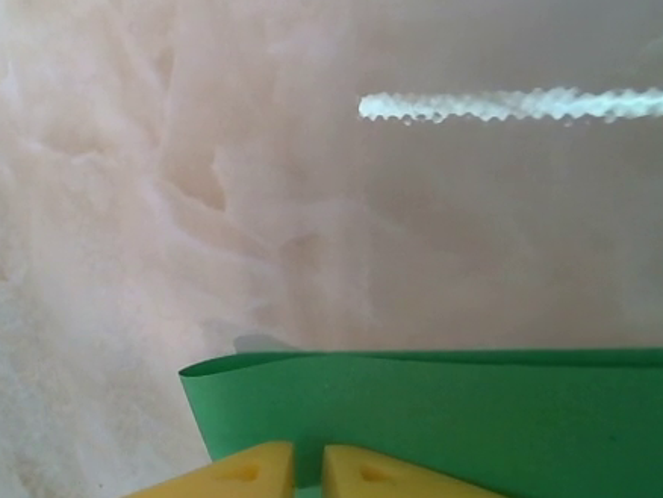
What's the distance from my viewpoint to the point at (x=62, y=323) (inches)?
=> 5.2
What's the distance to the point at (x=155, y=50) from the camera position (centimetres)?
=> 8.8
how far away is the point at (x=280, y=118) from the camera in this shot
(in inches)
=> 3.1
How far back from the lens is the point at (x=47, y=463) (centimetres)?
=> 16.4
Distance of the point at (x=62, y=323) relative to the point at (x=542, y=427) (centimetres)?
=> 10.7
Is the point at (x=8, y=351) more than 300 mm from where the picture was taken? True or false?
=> false
